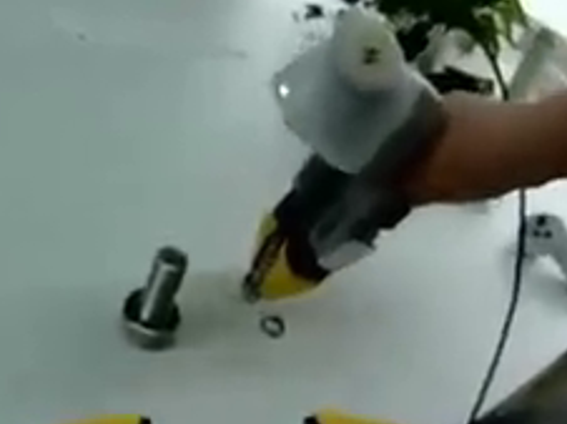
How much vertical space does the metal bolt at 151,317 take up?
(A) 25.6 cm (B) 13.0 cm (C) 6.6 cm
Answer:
(C)
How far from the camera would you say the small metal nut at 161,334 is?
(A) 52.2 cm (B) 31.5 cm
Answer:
(B)
